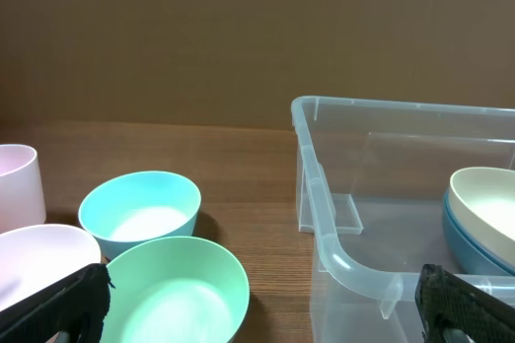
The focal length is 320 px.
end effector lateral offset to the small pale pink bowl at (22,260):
left by 0.22 m
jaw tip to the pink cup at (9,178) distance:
0.31 m
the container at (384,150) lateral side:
right
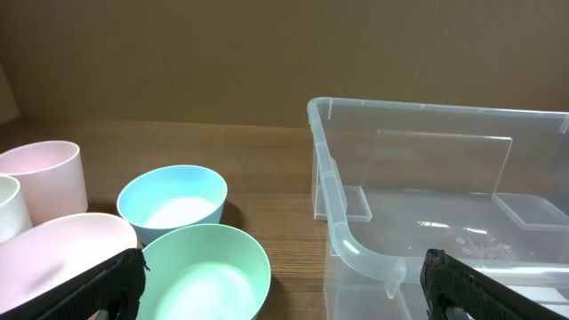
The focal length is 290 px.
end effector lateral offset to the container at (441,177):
right by 0.23 m
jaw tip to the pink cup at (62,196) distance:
0.33 m
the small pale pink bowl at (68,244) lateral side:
left
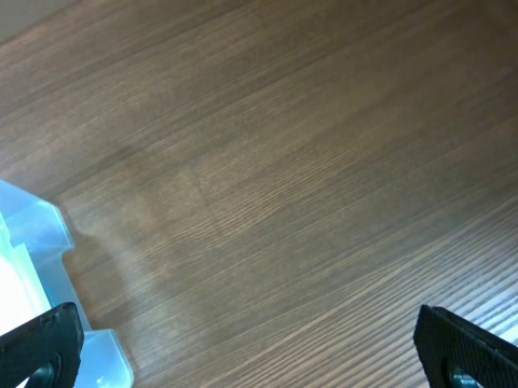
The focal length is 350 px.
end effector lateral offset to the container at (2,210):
left by 0.22 m
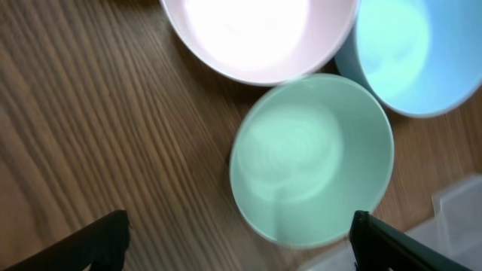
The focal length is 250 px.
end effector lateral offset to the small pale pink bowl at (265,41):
right by 0.02 m
